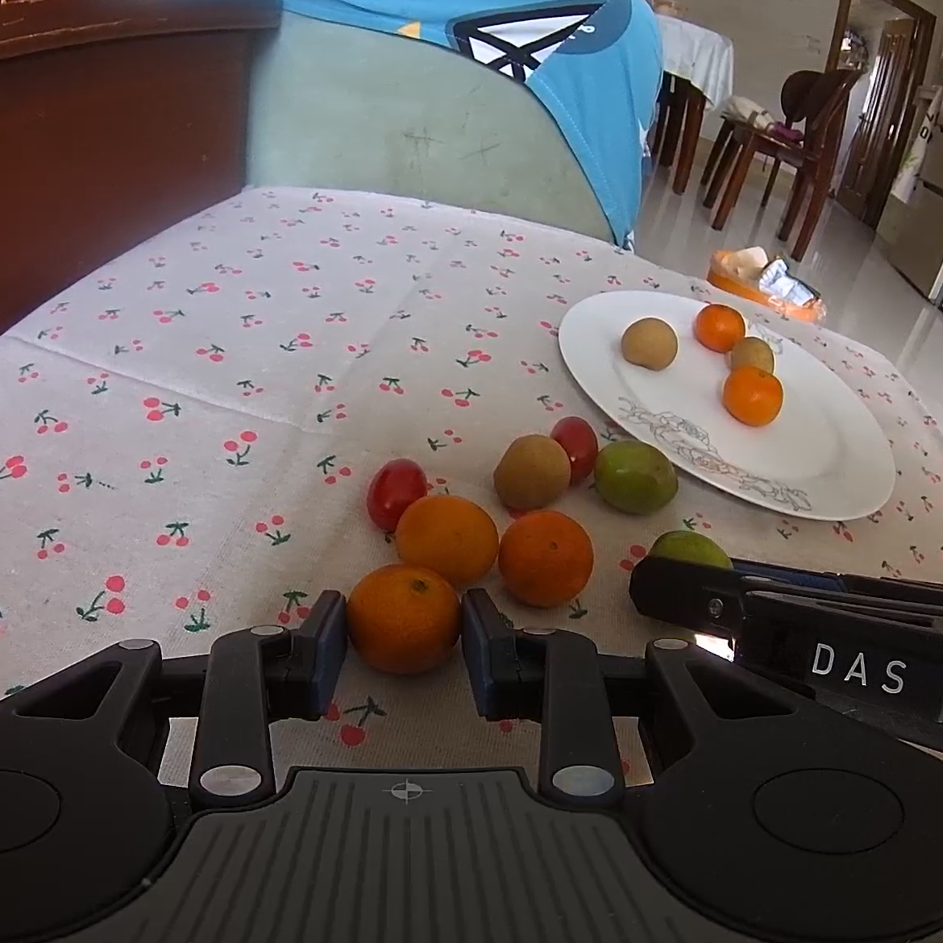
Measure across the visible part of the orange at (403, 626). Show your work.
True span ~ 2.8 cm
Endpoints: (403, 563), (403, 675)
Apparent span = 675 - 563 = 112 px
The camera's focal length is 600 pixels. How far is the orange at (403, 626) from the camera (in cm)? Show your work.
Depth = focal length * true span / apparent span = 600 * 2.8 / 112 = 15.0 cm
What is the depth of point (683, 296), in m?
0.399
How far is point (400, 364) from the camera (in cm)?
27.3
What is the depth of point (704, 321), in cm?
32.6
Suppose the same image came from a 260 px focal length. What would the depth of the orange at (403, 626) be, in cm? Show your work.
Depth = focal length * true span / apparent span = 260 * 2.8 / 112 = 6.5 cm
